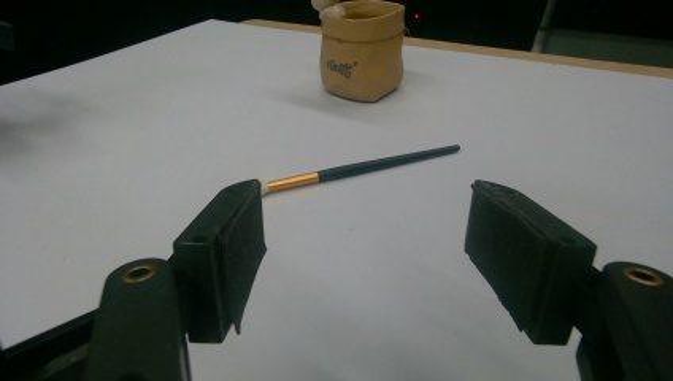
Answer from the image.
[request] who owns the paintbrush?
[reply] can't tell from a photo
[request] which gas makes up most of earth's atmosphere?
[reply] nitrogen
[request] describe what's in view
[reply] An open black two-finger gripper faces a paintbrush with a dark handle lying on a white table, with a tan pot-like container behind it.
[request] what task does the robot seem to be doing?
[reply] probably picking up the paintbrush
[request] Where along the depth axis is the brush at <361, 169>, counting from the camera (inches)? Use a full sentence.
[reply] Relative to the camera, the brush at <361, 169> sits at a depth of 9.8 in.
